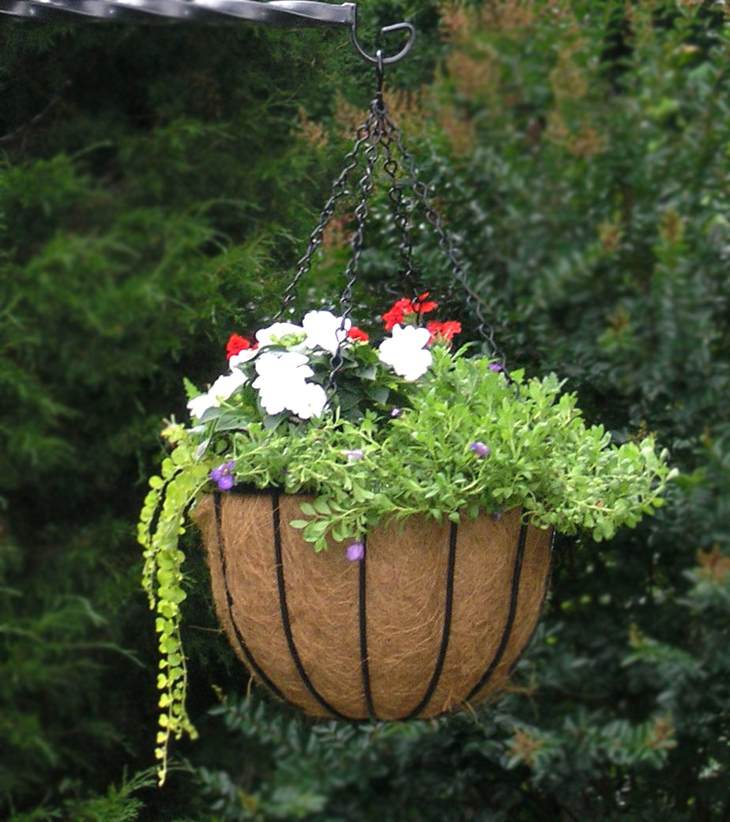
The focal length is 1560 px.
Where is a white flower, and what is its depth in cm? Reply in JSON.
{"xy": [280, 378], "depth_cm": 147.9}
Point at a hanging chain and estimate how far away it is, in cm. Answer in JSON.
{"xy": [372, 145], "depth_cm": 158.3}
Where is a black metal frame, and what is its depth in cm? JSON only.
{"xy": [363, 620], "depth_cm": 148.3}
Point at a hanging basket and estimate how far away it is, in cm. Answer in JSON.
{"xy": [373, 607], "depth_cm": 148.1}
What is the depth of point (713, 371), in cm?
206.3
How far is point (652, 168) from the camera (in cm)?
208.5
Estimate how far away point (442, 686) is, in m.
1.553
